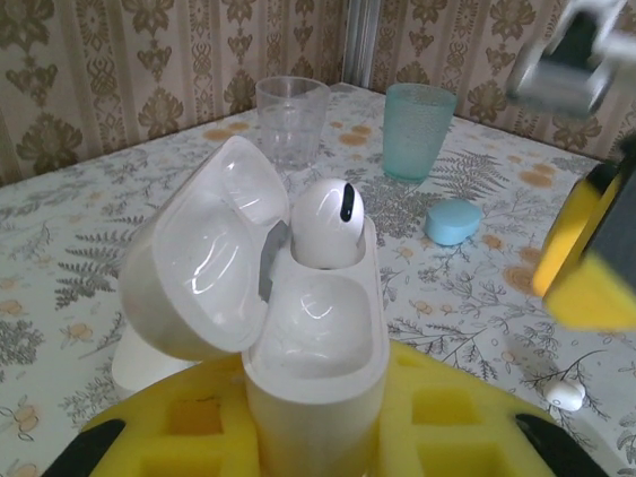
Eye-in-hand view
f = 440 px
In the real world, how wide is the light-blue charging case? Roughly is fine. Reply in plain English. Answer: The span of the light-blue charging case from edge to edge is 5 cm.
